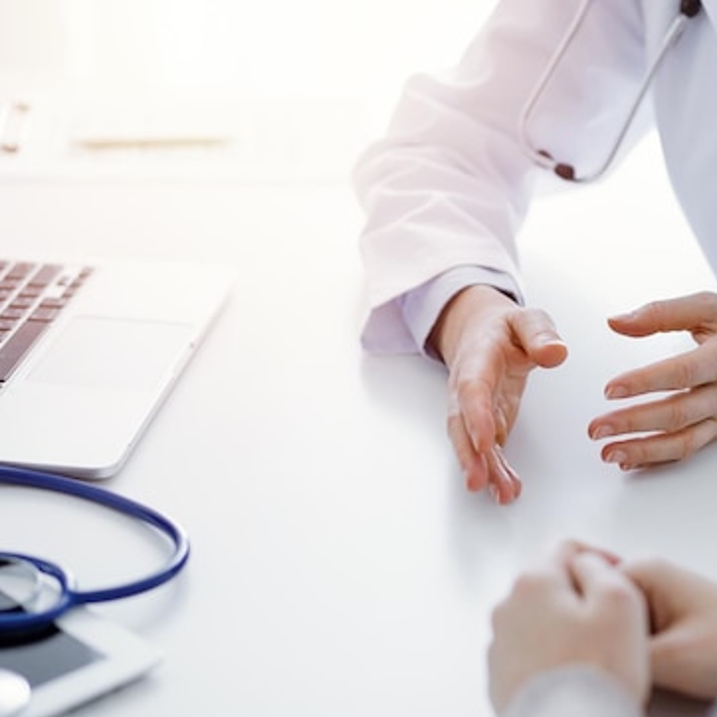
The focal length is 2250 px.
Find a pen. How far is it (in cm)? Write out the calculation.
Location: (151, 141)
Opposite edges: (74, 141), (226, 141)
Size in pixels = 226 - 74 = 152 px
Physical size ~ 12.6 cm
Depth = focal length * physical size / size in pixels = 2250 * 12.6 / 152 = 186.5 cm
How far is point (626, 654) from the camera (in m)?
1.152
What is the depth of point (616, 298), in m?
1.615
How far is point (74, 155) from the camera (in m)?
1.834
